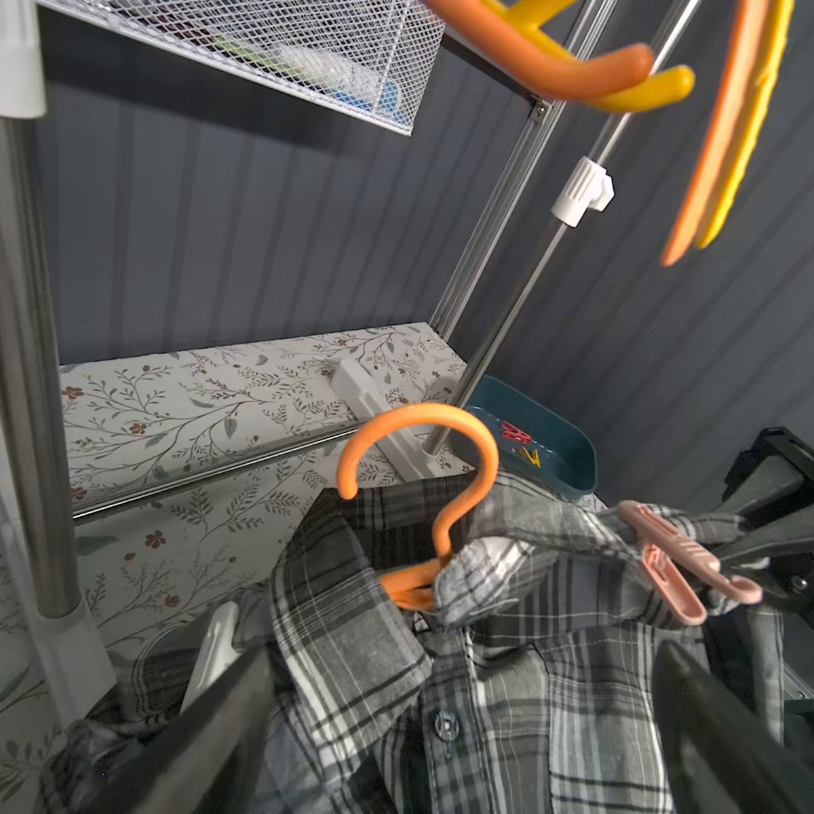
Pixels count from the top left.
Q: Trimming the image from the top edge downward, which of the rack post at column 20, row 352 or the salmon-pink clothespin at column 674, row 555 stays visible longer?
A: the salmon-pink clothespin
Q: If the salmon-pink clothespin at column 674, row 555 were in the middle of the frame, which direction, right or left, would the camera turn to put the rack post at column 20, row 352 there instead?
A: left
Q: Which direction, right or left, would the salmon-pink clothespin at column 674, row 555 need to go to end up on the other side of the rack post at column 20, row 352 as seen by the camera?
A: left
